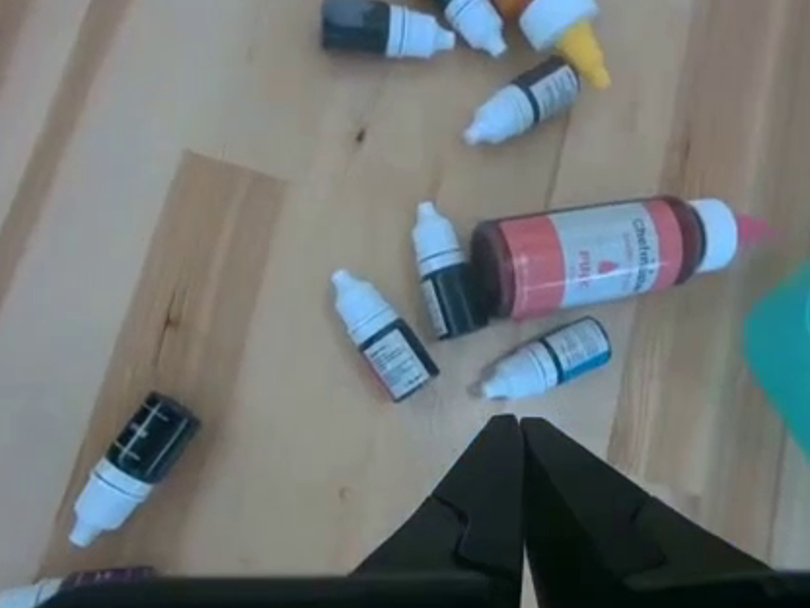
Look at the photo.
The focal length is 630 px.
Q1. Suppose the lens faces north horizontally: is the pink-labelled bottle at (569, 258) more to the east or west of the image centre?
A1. east

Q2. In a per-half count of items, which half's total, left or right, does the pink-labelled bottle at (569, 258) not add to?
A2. left

